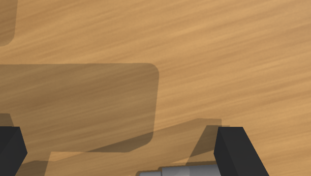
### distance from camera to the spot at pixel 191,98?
The depth is 10.7 cm.

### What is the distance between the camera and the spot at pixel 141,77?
It's about 10.4 cm away.

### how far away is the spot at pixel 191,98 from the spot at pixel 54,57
Looks like 6.0 cm.

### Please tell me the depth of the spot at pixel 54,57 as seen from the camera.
Estimated at 10.2 cm.

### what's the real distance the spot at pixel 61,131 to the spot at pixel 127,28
~5.7 cm

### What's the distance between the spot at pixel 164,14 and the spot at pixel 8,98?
approx 7.9 cm

